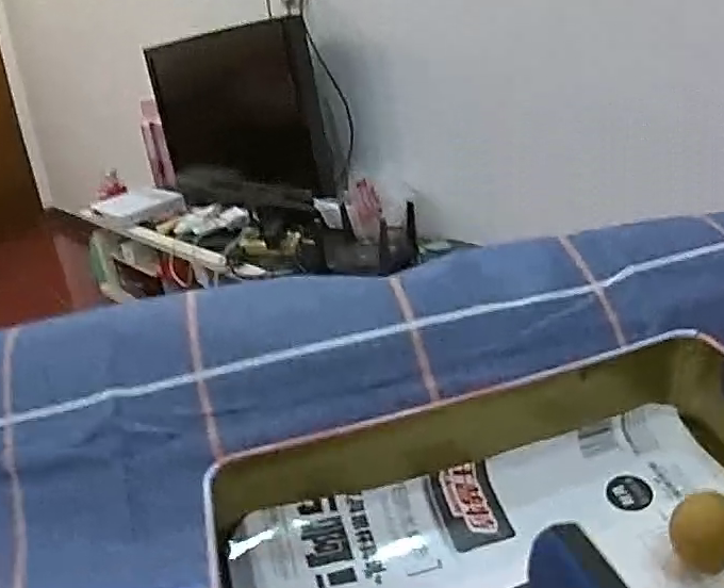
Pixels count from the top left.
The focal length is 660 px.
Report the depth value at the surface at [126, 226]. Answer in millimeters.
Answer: The surface at [126, 226] has a depth from the camera of 1948 millimeters.
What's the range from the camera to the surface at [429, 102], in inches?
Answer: The surface at [429, 102] is at a depth of 54.7 inches.
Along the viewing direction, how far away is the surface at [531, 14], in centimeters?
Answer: The surface at [531, 14] sits 111.1 centimeters from the camera.
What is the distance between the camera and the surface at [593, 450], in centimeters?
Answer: From where the picture was taken, the surface at [593, 450] is about 24.8 centimeters away.
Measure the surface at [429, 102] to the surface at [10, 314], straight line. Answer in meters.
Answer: A straight line from the surface at [429, 102] to the surface at [10, 314] would be 2.255 meters long.
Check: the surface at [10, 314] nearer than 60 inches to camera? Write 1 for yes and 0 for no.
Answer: 0
